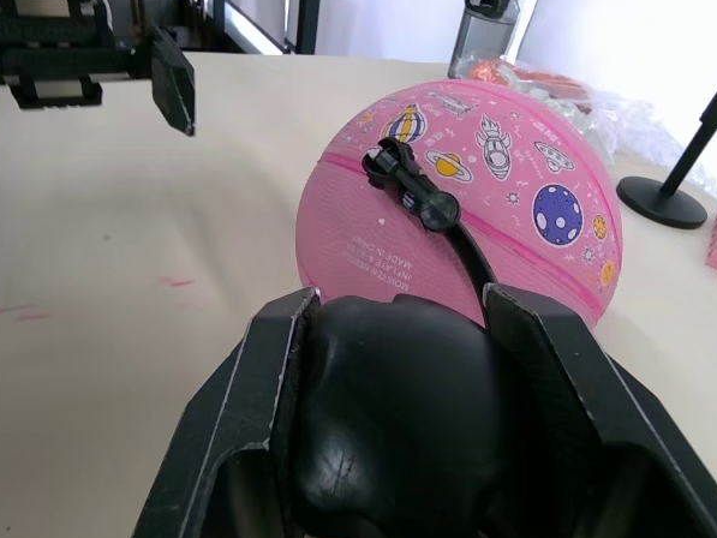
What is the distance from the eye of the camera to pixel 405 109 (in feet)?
0.75

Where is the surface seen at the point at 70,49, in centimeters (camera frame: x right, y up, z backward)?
(-14.0, 10.6, -22.7)

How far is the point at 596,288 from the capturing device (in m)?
0.23

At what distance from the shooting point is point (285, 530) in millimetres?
63

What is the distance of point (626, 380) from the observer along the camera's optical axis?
0.202ft

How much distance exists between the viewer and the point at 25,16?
8.38 inches

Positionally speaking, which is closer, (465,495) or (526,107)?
(465,495)

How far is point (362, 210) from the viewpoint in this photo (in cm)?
21.9

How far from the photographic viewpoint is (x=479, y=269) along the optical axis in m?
0.17

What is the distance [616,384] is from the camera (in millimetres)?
61

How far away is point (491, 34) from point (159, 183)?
1.913 ft

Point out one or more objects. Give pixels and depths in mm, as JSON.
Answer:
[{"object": "black fitting", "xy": [411, 192], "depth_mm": 187}]

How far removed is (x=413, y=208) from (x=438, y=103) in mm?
69

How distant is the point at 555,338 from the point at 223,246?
0.31m

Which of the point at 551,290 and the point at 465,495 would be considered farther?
the point at 551,290

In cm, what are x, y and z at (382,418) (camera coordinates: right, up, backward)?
(0.3, -2.1, -6.5)

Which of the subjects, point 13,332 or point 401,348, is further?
point 13,332
